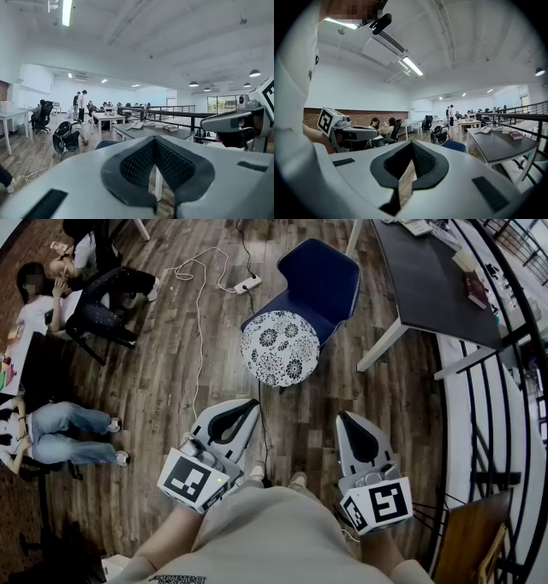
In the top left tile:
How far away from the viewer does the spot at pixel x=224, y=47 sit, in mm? 2350
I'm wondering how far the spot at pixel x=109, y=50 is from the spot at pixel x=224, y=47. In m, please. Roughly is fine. 4.97
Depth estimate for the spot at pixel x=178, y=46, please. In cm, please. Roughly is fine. 311
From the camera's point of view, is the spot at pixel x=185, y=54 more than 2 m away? Yep.
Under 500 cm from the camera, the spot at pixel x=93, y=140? Yep.
